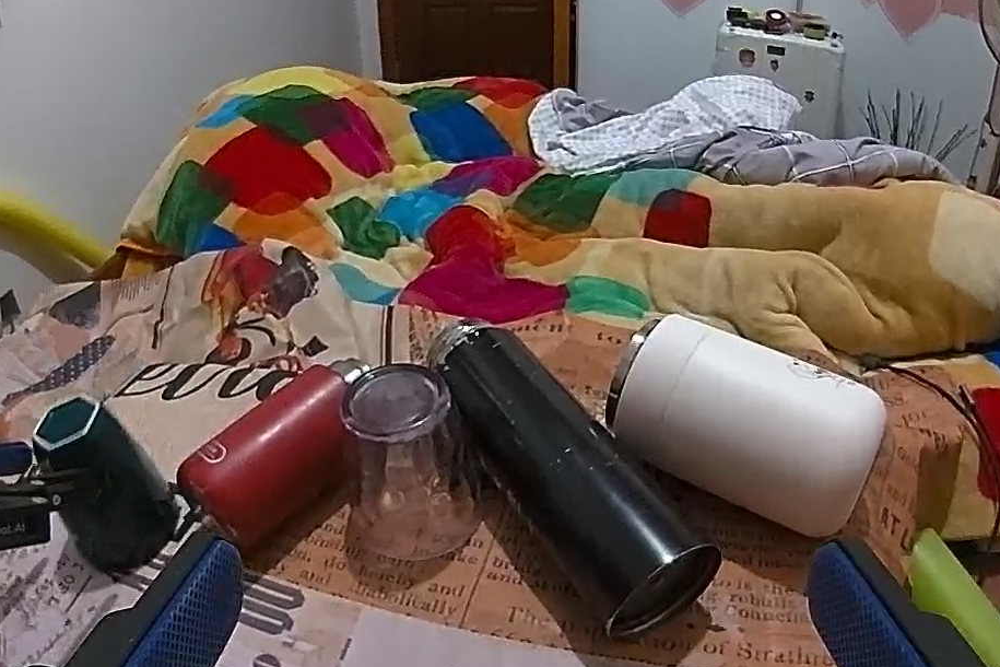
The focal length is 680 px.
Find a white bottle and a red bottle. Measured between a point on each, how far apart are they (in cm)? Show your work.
White bottle: at (725, 412), depth ≈ 31.8 cm
Red bottle: at (281, 452), depth ≈ 33.5 cm
Gap in the image plane ≈ 22.5 cm
Depth gap = 33.5 − 31.8 = 1.7 cm
Straight-line distance = √(gap in the image plane² + depth gap²) = √(22.5² + 1.7²) = 22.6 cm
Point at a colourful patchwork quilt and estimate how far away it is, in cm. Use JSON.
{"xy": [415, 190], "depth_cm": 95.4}
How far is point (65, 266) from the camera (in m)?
1.364
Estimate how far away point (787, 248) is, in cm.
70.1
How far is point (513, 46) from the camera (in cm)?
262.0
